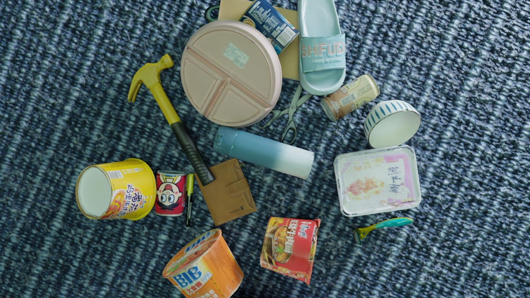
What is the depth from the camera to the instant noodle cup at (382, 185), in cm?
83.1
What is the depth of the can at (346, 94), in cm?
82.4
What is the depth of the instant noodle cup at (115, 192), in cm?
79.8
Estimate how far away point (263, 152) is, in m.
0.795
